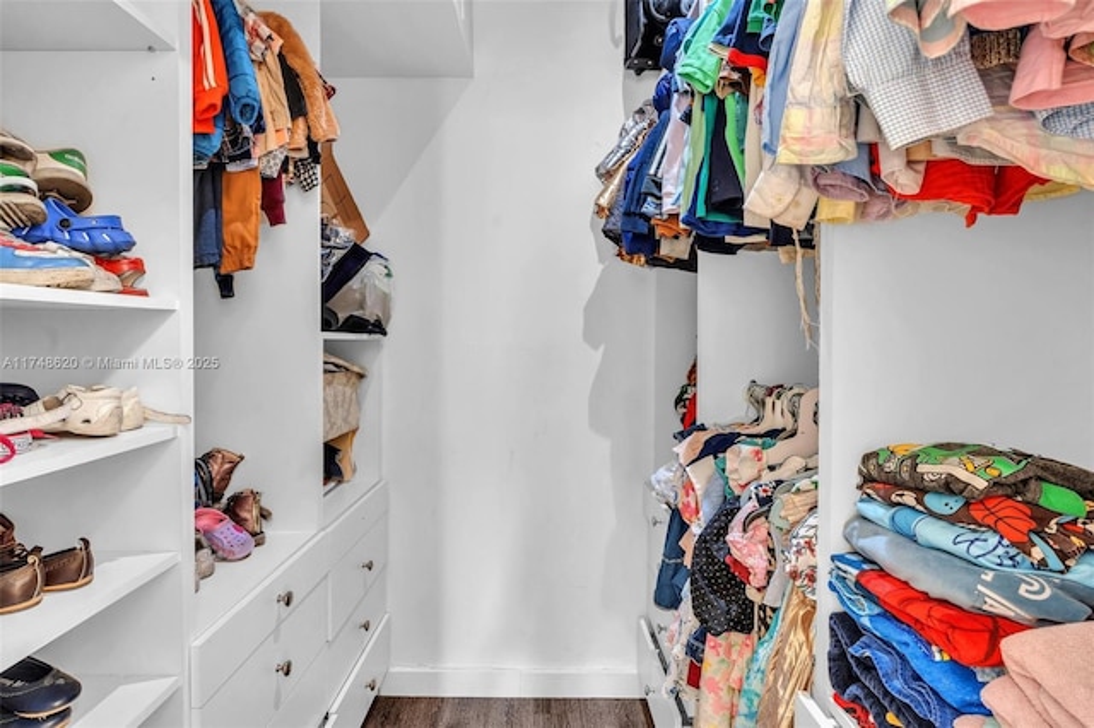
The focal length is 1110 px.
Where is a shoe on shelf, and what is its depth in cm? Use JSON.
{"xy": [79, 231], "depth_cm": 154.3}
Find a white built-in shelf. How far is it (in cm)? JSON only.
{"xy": [243, 576], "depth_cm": 198.8}
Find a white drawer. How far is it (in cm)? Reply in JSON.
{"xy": [255, 621], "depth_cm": 187.6}
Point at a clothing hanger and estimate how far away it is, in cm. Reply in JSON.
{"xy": [802, 434], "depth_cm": 186.9}
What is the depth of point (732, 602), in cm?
178.5
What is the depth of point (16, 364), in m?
1.64
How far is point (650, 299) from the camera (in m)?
2.79
